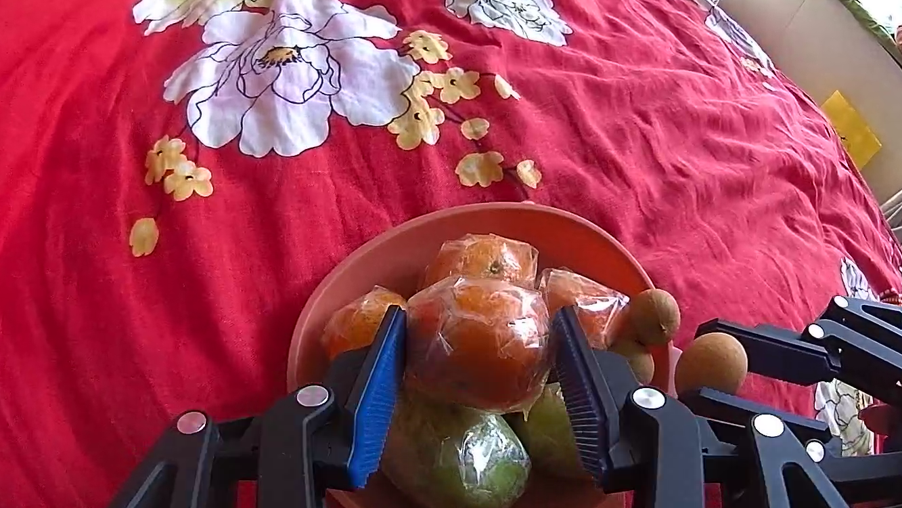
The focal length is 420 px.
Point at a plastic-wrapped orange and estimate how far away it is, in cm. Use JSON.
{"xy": [476, 334], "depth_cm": 10.7}
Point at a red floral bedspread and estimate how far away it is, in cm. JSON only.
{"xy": [175, 123], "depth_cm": 16.6}
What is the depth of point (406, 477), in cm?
10.9
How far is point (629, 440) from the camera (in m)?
0.069
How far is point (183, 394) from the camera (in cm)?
11.0
